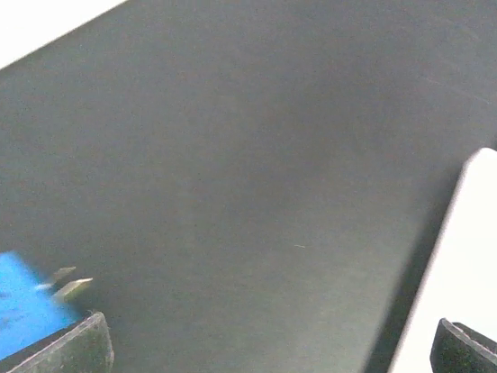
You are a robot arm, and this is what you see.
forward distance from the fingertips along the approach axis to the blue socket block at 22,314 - 2.8 inches
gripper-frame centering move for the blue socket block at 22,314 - 5.2 inches to the left; 2.1 inches down
